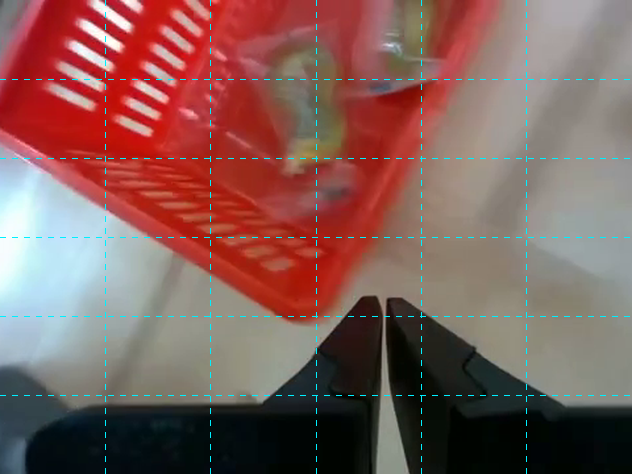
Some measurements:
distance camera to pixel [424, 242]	14.4 centimetres
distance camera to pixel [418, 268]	14.4 centimetres
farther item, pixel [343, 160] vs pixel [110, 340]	Pixel [110, 340]
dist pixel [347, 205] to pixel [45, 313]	13.5 centimetres
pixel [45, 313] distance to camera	18.3 centimetres
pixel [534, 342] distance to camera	13.2 centimetres
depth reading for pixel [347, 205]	14.6 centimetres
